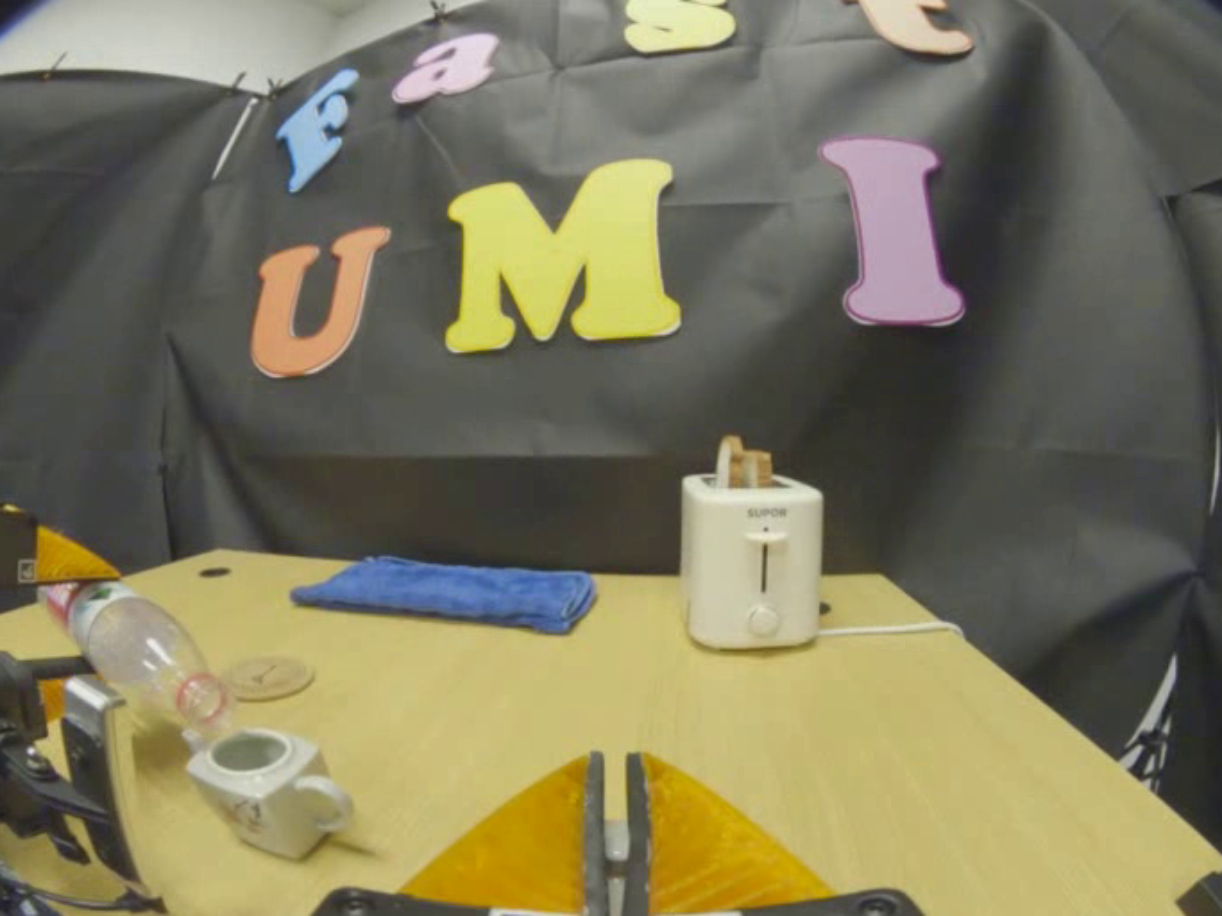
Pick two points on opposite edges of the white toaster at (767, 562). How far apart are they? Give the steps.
Actual span: about 12.8 cm
Opposite edges: (682, 561), (820, 564)
Apparent span = sqrt((820 - 682)^2 + (564 - 561)^2) = 138 px
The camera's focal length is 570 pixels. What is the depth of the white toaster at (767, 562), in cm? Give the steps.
Depth = focal length * actual span / apparent span = 570 * 12.8 / 138 = 52.9 cm
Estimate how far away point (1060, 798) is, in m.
0.215
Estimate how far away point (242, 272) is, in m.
0.898
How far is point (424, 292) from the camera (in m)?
0.818
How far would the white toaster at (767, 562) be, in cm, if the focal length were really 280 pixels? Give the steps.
Depth = focal length * actual span / apparent span = 280 * 12.8 / 138 = 26.0 cm
